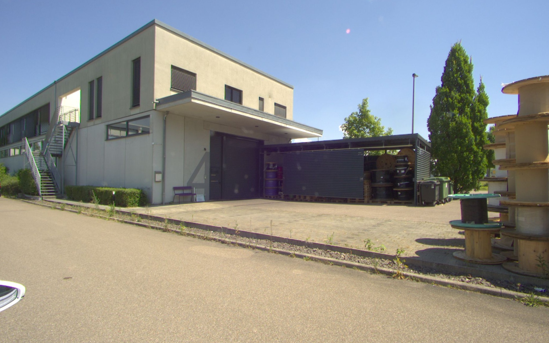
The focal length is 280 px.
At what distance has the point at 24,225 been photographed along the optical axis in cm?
937

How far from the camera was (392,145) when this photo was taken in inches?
699

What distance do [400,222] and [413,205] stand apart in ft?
20.4

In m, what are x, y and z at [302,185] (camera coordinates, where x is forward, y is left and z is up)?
(18.34, -1.86, -0.90)

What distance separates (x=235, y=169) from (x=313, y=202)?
5792mm

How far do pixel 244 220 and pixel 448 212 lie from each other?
844 centimetres

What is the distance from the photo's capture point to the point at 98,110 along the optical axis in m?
19.2

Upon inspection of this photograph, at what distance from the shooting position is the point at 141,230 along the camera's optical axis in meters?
8.79

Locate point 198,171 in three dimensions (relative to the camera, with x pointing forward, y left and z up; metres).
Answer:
(16.60, 4.46, 0.03)

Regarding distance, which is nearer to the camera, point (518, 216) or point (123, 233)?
point (518, 216)

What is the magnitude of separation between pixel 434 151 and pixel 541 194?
15104mm

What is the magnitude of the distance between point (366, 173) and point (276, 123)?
631cm

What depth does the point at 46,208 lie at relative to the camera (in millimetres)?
14787

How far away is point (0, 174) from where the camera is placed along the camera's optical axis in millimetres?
26627

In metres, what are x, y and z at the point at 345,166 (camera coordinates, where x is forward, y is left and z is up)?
(16.56, -4.19, 0.29)

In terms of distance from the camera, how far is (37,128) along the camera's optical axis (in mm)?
29001

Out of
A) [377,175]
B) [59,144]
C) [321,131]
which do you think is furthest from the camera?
[59,144]

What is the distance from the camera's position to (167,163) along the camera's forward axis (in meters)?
15.1

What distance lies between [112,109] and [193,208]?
9.42 metres

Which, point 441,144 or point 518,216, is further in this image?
point 441,144

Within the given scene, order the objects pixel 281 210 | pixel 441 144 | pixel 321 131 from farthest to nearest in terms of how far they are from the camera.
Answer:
pixel 321 131 → pixel 441 144 → pixel 281 210

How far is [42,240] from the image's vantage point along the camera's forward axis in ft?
23.5
